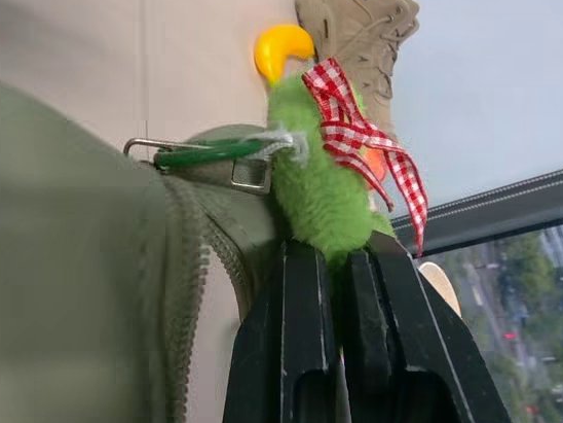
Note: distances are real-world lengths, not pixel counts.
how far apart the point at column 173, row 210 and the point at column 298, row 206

approx. 1.1 inches

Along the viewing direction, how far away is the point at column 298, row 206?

approx. 3.4 inches

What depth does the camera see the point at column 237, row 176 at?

approx. 3.8 inches

